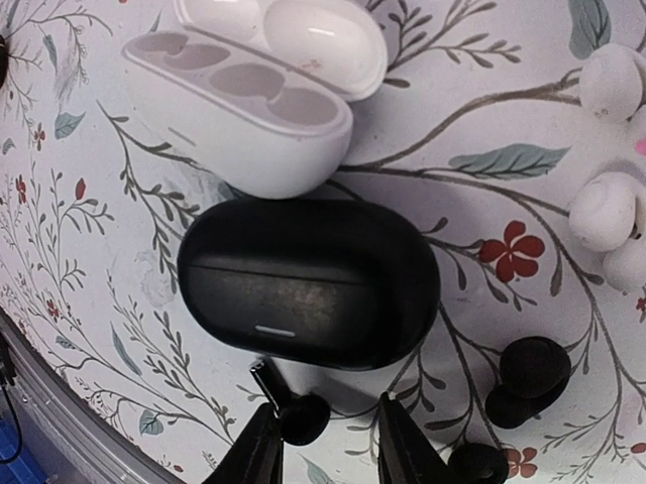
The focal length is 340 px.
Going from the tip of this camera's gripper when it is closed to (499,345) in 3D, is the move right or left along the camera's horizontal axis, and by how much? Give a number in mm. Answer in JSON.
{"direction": "right", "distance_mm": 44}

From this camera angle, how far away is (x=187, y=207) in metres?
0.104

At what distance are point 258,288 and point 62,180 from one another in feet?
0.432

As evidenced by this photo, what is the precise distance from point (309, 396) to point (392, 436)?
0.114 feet

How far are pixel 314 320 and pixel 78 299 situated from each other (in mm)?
148

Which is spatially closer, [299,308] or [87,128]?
[299,308]

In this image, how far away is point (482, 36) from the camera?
65mm

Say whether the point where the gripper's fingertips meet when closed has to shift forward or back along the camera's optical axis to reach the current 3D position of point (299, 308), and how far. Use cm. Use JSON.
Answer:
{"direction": "back", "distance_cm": 2.3}

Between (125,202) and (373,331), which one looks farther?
(125,202)

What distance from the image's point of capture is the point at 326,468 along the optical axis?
11.1cm

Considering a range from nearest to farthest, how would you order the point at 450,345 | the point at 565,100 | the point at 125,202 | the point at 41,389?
the point at 565,100 → the point at 450,345 → the point at 125,202 → the point at 41,389

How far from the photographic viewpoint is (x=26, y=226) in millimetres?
157

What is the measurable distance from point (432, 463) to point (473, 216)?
56 millimetres

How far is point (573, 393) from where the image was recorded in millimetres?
74

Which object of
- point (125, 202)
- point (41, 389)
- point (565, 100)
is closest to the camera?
point (565, 100)

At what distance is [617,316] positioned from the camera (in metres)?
0.066

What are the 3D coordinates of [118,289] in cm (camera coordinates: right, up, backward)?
(-8.8, -2.2, -12.9)

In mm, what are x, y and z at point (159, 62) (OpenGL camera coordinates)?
(-38, 41, -66)

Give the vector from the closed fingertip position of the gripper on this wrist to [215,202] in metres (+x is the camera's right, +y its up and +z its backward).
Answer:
(-0.034, 0.064, -0.007)

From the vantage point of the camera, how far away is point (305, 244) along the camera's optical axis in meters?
0.070

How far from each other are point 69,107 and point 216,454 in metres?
0.174

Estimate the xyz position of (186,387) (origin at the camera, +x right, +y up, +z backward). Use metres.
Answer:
(-0.058, -0.062, -0.127)

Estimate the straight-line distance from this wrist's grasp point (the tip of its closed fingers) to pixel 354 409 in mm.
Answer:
11

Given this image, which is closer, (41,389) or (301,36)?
(301,36)

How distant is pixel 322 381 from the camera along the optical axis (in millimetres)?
101

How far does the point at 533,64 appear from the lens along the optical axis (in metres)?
0.062

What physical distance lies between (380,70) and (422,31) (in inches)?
0.77
